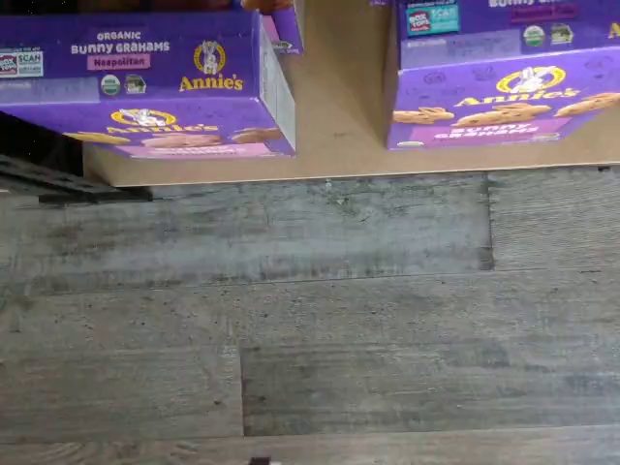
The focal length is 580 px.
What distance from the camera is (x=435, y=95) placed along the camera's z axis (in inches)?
12.76

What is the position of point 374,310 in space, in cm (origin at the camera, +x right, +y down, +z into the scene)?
(5.2, 6.3, 54.5)

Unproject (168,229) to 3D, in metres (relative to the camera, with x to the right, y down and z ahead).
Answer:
(-0.146, -0.013, 0.566)

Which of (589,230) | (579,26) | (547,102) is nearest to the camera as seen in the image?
(579,26)

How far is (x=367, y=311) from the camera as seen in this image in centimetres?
54.5

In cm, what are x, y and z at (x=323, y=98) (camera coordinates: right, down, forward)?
(0.4, -12.0, 48.7)

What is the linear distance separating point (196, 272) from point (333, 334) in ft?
0.475

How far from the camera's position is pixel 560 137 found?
45.4 cm

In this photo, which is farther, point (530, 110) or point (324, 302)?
point (324, 302)

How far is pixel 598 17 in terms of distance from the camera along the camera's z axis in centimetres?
27.6

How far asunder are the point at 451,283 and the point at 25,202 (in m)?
0.421

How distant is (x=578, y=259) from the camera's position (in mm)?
533

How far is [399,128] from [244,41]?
147mm

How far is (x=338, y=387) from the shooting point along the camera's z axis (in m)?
0.544

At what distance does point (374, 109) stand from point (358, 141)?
29 millimetres

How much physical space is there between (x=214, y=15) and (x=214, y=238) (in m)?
0.298

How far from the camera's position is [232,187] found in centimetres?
56.4

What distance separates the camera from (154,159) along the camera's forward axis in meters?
0.489

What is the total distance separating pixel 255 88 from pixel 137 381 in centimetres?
37.1

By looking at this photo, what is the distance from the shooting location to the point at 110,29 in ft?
0.954

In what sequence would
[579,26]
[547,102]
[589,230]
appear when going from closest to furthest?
[579,26]
[547,102]
[589,230]

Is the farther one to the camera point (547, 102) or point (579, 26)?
point (547, 102)
